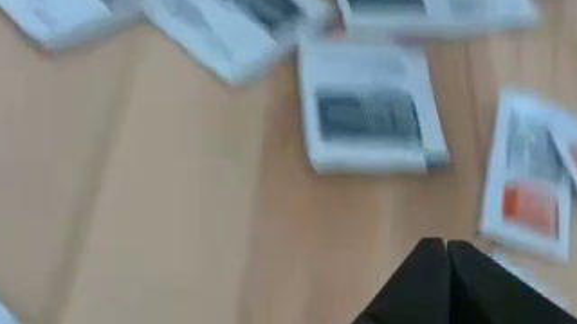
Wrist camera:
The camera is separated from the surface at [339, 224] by 182 millimetres.
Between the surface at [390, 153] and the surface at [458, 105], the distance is 40 millimetres.
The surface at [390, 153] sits 196 millimetres from the camera.
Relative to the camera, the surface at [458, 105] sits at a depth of 214 millimetres.
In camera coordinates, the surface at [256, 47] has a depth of 214 millimetres.
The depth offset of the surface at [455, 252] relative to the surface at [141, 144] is -92 millimetres.
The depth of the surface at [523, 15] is 243 millimetres.
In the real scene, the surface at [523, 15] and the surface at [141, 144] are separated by 167 millimetres, point to point.
